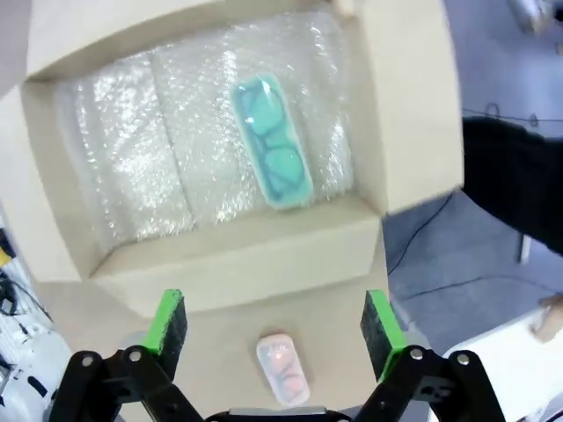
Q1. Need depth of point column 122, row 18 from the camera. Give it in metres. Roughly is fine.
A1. Approximately 0.24 m

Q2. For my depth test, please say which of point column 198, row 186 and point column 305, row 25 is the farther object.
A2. Point column 198, row 186

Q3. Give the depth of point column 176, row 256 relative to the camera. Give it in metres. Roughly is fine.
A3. Approximately 0.34 m

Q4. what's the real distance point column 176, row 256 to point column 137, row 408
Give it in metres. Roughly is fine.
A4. Approximately 0.46 m

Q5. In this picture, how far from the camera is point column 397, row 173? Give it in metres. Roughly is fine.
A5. Approximately 0.30 m

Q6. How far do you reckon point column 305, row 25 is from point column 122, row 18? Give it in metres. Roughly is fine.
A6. Approximately 0.21 m

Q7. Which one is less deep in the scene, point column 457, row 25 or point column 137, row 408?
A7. Point column 137, row 408

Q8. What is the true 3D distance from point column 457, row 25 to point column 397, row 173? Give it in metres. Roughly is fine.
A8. Approximately 1.25 m

